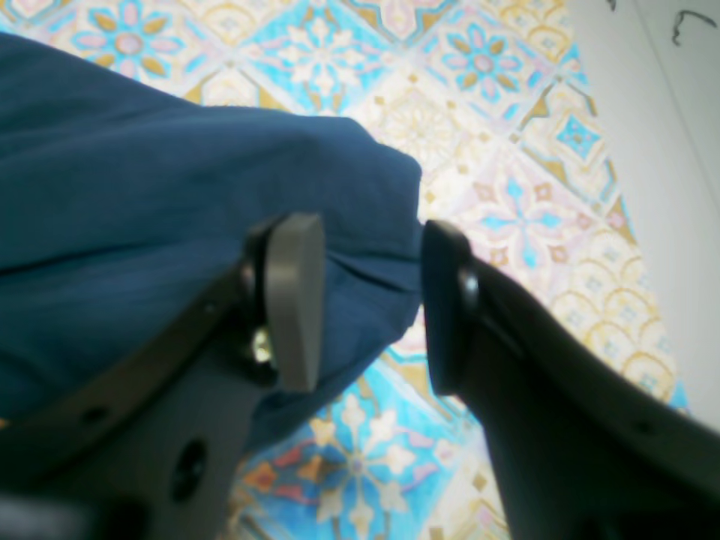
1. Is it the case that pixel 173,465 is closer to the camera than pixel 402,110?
Yep
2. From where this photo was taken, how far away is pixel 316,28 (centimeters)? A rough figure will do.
29 cm
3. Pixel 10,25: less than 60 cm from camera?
Yep
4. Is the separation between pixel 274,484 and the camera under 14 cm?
Nope
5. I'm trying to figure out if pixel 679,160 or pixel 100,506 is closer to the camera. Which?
Pixel 100,506
